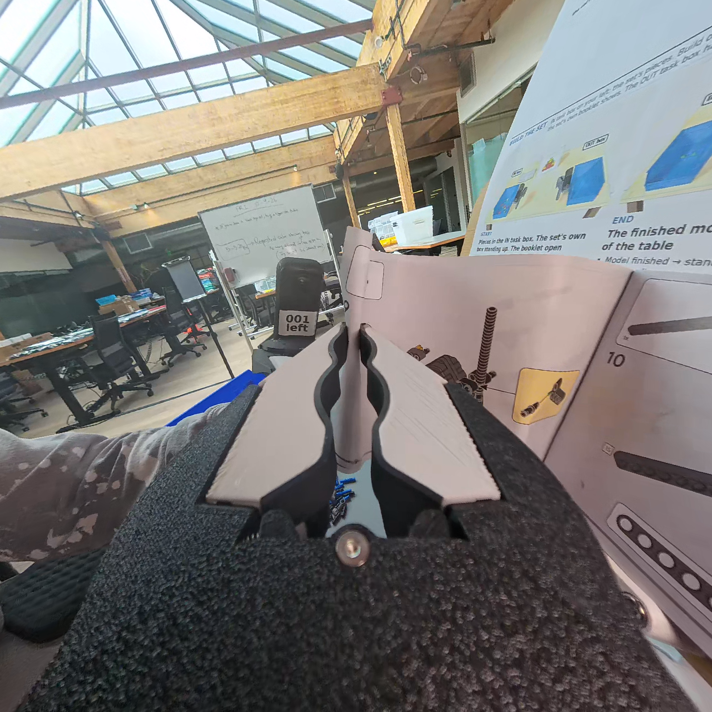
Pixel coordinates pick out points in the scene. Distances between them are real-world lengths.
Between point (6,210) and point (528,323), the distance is 7.842 meters.
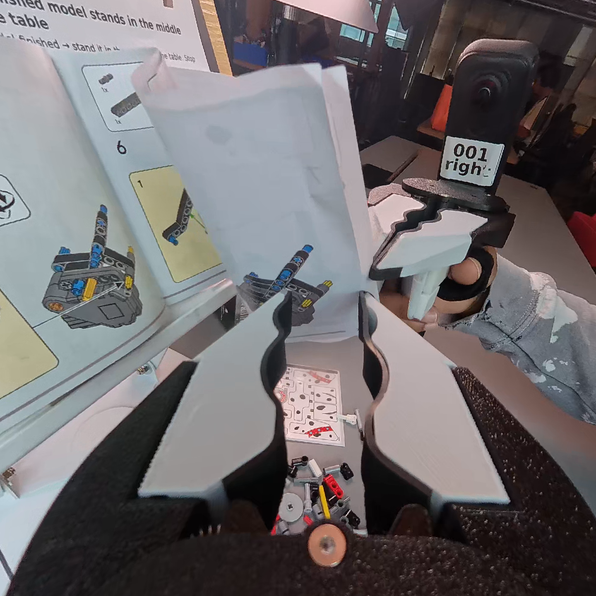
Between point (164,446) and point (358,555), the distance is 0.046 meters.
